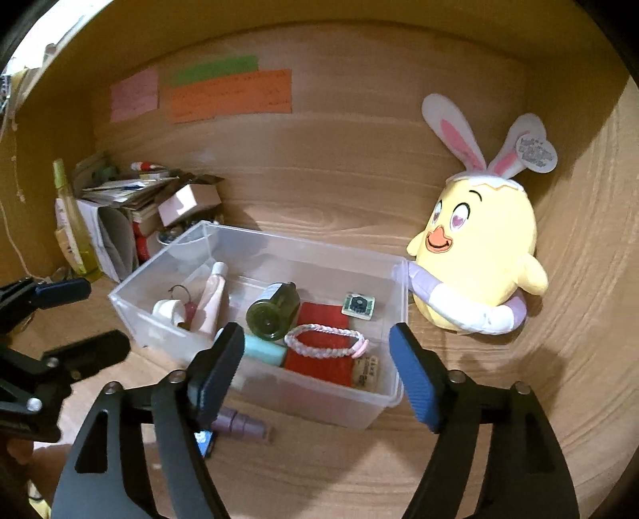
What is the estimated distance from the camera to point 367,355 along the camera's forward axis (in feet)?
0.716

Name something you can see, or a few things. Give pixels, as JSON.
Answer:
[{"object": "dark green glass bottle", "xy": [274, 311]}]

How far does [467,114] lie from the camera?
22.5cm

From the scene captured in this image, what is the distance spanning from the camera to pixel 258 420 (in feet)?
0.530

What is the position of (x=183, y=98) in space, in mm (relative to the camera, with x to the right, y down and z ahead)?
(-205, -261, 280)

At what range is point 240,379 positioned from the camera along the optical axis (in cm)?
16.8

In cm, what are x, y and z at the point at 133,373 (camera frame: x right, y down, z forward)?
(-18.9, 11.3, 18.9)

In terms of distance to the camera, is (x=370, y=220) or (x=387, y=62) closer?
(x=387, y=62)

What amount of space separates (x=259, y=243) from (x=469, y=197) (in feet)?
0.767

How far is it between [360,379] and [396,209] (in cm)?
23.1

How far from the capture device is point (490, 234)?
177mm

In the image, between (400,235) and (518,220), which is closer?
(518,220)

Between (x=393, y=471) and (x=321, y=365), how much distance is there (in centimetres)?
11.2

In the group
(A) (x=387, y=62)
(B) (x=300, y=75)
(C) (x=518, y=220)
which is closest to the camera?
(C) (x=518, y=220)

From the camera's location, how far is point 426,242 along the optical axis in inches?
9.73

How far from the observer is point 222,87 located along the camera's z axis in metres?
0.267

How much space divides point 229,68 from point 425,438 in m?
0.482

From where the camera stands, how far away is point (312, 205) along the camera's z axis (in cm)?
34.8
